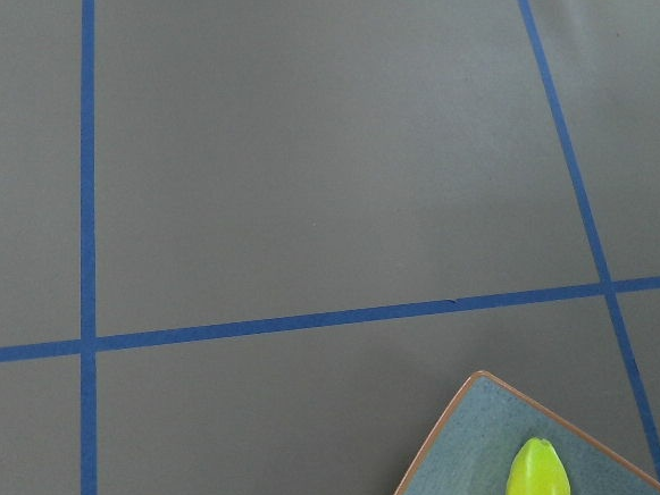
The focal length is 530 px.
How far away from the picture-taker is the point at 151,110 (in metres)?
0.427

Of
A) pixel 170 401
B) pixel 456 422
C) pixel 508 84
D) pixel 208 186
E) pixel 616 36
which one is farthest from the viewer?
pixel 616 36

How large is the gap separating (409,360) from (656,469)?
0.204 m

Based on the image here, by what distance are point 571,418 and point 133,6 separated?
491 mm

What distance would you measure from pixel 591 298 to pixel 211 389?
1.011 feet

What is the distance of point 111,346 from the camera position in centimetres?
36.6

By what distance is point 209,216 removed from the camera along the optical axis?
40.6cm

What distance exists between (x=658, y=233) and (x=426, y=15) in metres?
0.285

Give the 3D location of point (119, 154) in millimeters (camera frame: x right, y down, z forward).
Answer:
(-164, -72, 411)

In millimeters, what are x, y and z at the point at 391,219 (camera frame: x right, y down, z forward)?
(50, -22, 427)

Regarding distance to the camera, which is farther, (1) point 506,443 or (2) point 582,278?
(2) point 582,278

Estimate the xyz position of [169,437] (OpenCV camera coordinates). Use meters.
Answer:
(-0.108, 0.129, 0.354)

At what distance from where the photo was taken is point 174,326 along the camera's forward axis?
37.7cm

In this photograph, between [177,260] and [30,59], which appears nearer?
[177,260]

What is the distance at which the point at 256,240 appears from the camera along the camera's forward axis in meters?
0.405

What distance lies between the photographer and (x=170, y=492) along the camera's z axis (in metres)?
0.344

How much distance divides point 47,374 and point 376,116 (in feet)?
1.054

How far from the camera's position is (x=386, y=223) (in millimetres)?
425

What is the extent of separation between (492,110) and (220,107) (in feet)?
0.781

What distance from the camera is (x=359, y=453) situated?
0.367 m

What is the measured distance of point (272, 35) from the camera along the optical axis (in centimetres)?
46.5

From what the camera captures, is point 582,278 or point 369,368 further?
point 582,278

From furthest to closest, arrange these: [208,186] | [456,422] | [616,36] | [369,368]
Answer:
[616,36], [208,186], [369,368], [456,422]
